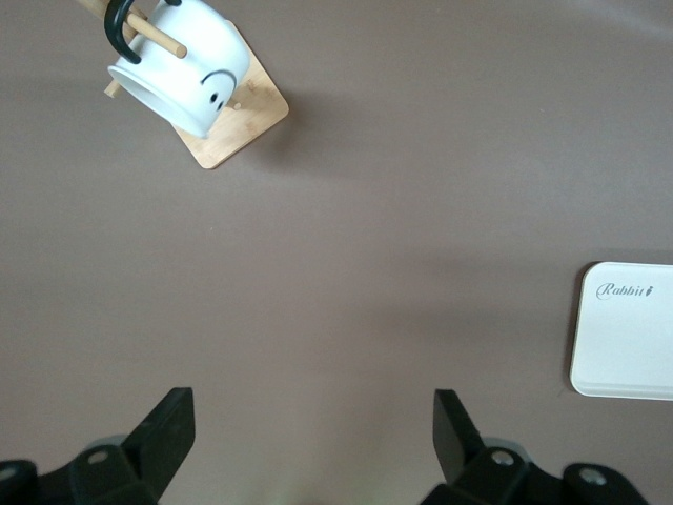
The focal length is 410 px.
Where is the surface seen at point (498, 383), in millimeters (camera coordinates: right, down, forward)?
(260, 207, 664)

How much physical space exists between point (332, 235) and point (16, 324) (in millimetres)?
539

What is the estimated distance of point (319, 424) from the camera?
2.223ft

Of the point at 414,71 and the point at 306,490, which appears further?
the point at 306,490

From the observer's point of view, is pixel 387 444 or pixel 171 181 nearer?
pixel 171 181

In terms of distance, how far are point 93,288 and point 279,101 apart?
1.379 feet

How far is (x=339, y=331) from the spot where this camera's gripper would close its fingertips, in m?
0.50

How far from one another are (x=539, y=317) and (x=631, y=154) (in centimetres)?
28.3

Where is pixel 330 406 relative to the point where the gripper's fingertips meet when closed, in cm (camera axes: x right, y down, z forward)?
(-0.5, 18.5, 50.9)

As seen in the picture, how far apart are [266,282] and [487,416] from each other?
0.42 m

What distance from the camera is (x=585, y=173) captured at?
0.62 metres

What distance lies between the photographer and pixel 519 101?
1.986 ft

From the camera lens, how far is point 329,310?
0.65 metres

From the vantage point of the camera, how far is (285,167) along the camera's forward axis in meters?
0.62

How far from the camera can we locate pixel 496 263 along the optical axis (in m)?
0.64

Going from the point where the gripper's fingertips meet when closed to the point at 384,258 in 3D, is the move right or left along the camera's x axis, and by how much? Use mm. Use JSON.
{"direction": "right", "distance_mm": 80}

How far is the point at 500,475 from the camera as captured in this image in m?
0.10

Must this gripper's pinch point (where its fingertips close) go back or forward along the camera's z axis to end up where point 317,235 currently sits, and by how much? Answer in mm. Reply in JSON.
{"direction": "forward", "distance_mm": 472}

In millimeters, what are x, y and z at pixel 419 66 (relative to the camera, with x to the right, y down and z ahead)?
(117, -282, 601)

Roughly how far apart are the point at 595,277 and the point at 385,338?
13.49 inches

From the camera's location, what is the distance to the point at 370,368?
664mm

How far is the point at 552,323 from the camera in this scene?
649 mm

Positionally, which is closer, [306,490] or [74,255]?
[74,255]

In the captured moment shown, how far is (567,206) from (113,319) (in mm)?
742

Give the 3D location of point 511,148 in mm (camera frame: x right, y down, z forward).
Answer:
(260, -164, 615)
